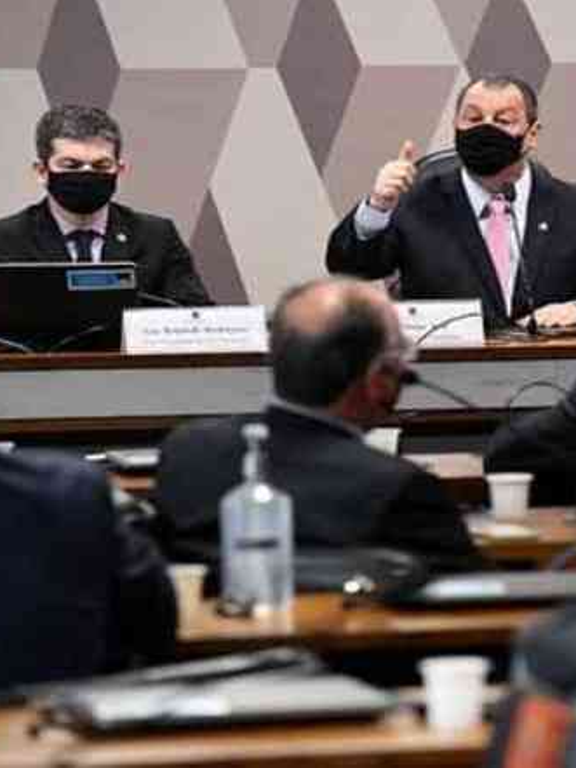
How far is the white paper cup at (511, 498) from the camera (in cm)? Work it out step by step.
Edge pixels: (485, 479), (532, 479)
True span ≈ 8.7 cm
Apparent span = 532 - 485 = 47 px
Focal length ≈ 4260 px
Distance = focal length × true span / apparent span = 4260 × 8.7 / 47 = 788.6 cm
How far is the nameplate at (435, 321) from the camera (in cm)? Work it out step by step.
Edge pixels: (402, 325), (483, 323)
True span ≈ 20.7 cm
Apparent span = √((483 - 402)² + (325 - 323)²) = 81 px
Distance = focal length × true span / apparent span = 4260 × 20.7 / 81 = 1088.7 cm
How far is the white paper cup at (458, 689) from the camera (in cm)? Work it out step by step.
Edge pixels: (454, 656), (454, 732)
True span ≈ 8.7 cm
Apparent span = 732 - 656 = 76 px
Distance = focal length × true span / apparent span = 4260 × 8.7 / 76 = 487.7 cm
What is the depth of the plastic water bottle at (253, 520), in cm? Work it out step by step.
Edge pixels: (257, 423), (257, 618)
True span ≈ 28.7 cm
Apparent span = 618 - 423 = 195 px
Distance = focal length × true span / apparent span = 4260 × 28.7 / 195 = 627.0 cm
